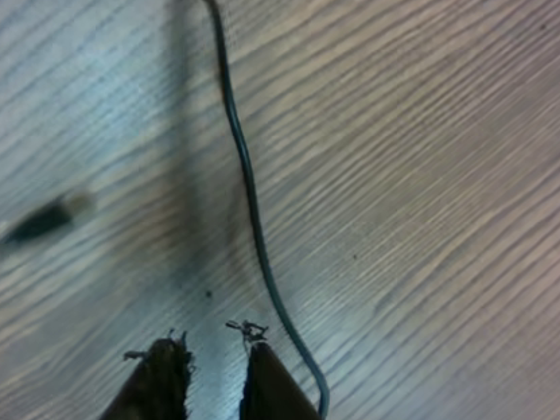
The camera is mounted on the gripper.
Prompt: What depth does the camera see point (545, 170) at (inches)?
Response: 12 inches

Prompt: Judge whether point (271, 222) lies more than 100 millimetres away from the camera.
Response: Yes

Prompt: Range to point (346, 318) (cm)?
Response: 27 centimetres

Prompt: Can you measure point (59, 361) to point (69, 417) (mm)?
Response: 33 millimetres

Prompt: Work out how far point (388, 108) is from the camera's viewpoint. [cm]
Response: 26 centimetres

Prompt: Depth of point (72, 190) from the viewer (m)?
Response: 0.21 metres

